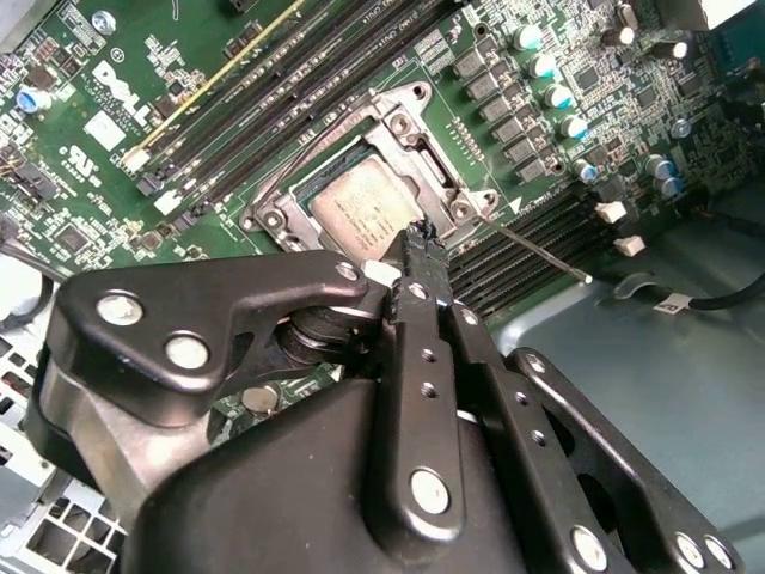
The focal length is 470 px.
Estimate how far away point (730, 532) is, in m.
0.127
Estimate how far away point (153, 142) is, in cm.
19.4
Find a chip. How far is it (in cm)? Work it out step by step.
Pixel: (365, 207)
Endpoints: (335, 239), (399, 178)
Span in pixels = sqrt((399 - 335)^2 + (239 - 178)^2) = 88 px
Physical span: about 3.9 cm
Depth = focal length * physical span / span in pixels = 470 * 3.9 / 88 = 20.8 cm
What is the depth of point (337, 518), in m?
0.063
